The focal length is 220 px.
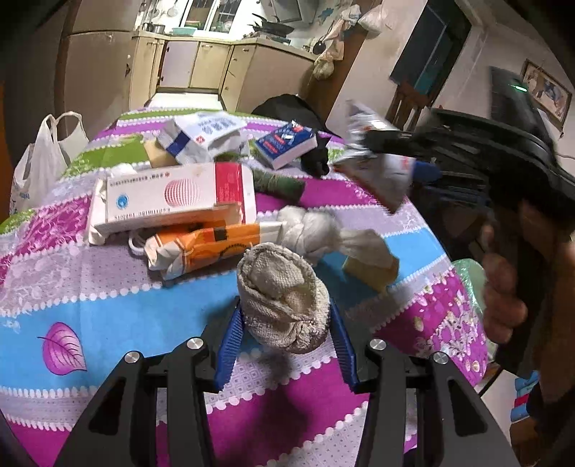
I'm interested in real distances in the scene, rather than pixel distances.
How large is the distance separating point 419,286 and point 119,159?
1.337 feet

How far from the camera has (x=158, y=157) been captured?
0.173 metres

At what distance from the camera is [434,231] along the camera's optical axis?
1.187 meters

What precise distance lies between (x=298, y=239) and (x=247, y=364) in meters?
0.098

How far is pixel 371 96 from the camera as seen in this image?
129.3 centimetres

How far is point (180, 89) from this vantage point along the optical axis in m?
2.054

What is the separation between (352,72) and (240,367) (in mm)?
1641

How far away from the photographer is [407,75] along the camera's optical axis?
3.987 ft

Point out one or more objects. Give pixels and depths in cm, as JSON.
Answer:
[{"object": "balled cloth", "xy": [284, 298], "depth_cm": 10.3}, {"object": "orange sponge", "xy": [374, 273], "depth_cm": 19.2}, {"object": "striped tabletop", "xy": [107, 308], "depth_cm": 11.0}]

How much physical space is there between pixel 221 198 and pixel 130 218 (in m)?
0.072

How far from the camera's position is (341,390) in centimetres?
13.0

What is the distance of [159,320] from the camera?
0.122 metres

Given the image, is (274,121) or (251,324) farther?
(274,121)

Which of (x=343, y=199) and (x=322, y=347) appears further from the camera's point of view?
(x=343, y=199)

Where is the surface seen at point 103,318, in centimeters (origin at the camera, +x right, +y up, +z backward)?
(-12.4, -4.9, -10.4)

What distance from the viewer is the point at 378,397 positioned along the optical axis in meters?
0.050

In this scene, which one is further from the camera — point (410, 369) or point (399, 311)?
point (399, 311)

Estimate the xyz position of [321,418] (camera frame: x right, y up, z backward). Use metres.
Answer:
(0.023, -0.114, -0.112)
